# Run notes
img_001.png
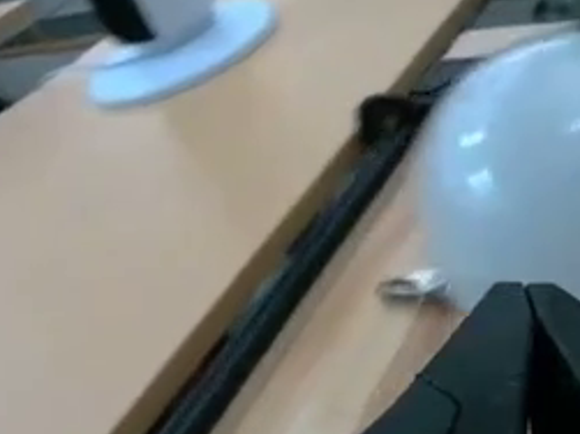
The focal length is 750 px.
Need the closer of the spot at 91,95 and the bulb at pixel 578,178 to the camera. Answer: bulb at pixel 578,178
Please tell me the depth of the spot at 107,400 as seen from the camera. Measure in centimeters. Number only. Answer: 60.3
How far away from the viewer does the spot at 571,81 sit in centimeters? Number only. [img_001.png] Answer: 11.9
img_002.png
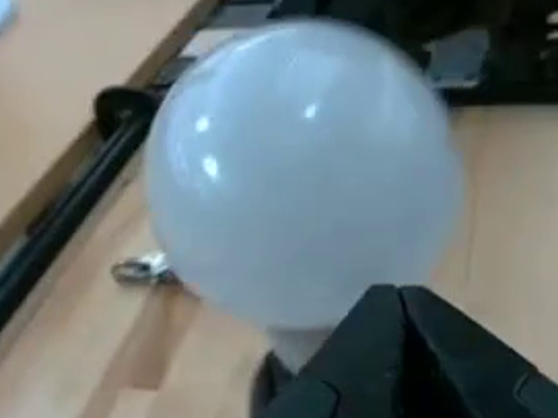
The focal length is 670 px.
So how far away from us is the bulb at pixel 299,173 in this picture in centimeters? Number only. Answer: 11.0
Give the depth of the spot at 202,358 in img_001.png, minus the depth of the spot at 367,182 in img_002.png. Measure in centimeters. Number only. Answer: 50.0
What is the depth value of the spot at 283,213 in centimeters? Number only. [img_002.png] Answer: 11.1
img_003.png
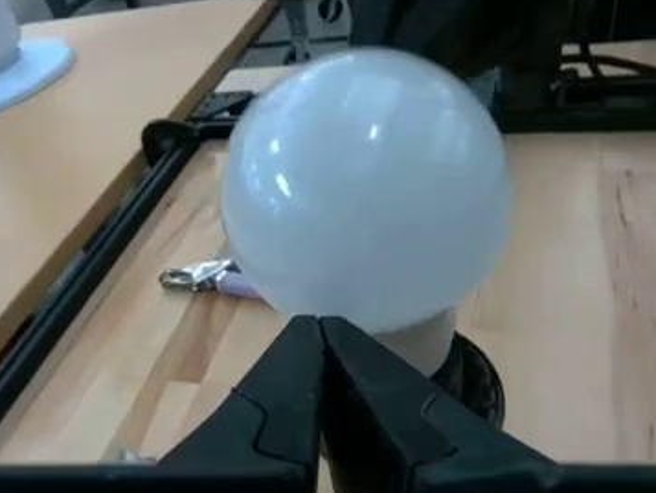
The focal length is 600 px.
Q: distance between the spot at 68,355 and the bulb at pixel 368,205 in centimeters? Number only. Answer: 44.3
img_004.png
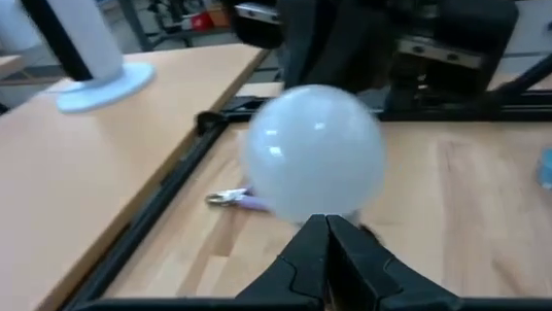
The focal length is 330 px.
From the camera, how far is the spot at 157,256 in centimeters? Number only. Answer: 48.1
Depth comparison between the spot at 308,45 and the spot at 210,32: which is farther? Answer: spot at 210,32
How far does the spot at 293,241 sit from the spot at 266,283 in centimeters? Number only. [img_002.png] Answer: 1.0
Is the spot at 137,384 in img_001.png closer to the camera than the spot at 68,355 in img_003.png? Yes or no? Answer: no
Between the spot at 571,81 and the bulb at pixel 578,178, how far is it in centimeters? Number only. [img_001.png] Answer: 1.7
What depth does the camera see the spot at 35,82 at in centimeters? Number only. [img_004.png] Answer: 334.6
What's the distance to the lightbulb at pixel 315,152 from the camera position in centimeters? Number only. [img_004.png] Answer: 12.6
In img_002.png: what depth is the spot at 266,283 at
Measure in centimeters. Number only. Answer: 11.7
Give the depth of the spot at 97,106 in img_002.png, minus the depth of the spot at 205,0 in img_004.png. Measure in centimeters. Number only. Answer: -206.1
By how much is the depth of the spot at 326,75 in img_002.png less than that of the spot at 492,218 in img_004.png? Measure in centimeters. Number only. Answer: 28.8
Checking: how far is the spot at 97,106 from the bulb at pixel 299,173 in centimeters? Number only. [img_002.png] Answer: 63.0
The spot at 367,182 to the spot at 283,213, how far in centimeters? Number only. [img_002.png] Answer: 1.5
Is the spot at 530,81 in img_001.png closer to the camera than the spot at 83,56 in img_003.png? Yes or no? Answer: yes
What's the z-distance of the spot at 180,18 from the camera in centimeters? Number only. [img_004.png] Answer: 289.5
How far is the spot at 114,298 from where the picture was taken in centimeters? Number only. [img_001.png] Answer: 71.4
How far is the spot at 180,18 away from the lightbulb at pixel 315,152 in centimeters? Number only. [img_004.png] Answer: 310.6
